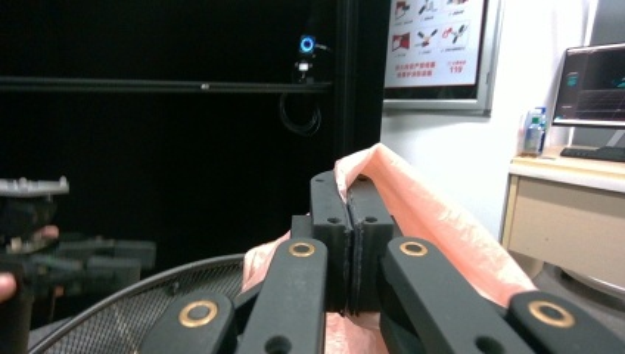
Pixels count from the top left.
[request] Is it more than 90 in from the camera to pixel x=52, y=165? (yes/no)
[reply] no
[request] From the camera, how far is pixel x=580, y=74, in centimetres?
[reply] Maybe 144.4 cm.
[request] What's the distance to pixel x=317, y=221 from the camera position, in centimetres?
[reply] Somewhere near 8.2 cm.
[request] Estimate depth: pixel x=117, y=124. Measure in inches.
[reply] Pixel x=117, y=124 sits about 46.1 in away.
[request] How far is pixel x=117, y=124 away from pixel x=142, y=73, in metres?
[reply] approx 0.211 m
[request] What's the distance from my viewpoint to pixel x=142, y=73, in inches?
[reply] Around 45.7 in.
